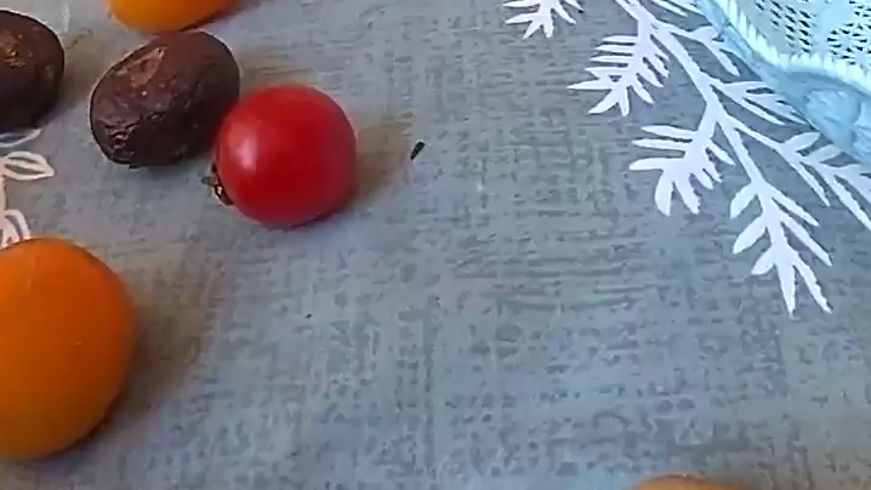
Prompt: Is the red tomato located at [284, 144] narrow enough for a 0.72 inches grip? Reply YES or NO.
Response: NO

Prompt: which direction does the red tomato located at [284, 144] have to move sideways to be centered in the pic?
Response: Right

